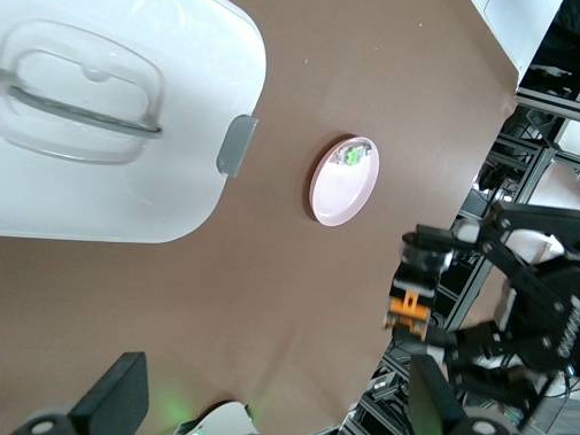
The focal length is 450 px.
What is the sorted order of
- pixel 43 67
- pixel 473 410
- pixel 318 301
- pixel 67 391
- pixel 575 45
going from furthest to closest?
pixel 575 45 > pixel 318 301 > pixel 67 391 > pixel 43 67 > pixel 473 410

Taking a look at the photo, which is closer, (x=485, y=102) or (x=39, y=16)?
(x=39, y=16)

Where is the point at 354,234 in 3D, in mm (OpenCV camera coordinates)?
(143, 38, 983)

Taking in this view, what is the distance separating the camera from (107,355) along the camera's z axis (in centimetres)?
66.1

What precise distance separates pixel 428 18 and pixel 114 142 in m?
0.69

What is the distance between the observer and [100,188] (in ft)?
1.25

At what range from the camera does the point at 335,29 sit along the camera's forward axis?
67.9 centimetres

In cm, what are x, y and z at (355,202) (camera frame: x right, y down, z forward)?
(13.5, -3.1, 91.4)

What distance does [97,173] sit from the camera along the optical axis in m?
0.37

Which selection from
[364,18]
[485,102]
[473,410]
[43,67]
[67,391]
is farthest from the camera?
[485,102]

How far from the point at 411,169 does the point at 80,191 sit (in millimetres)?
806

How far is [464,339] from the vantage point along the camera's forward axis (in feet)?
1.06

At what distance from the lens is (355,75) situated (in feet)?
2.48

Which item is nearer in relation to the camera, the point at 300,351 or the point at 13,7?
the point at 13,7

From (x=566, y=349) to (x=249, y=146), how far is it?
498 mm

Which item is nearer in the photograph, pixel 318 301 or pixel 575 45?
pixel 318 301

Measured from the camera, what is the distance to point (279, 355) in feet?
3.25

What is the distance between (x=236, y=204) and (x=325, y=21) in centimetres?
31.0

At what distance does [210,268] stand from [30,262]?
268 millimetres

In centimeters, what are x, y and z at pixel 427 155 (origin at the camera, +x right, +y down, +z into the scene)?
(33.0, -14.8, 104.9)

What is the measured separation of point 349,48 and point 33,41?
52.0cm

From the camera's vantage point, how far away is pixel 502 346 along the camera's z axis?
0.964 ft

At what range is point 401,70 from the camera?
2.740ft
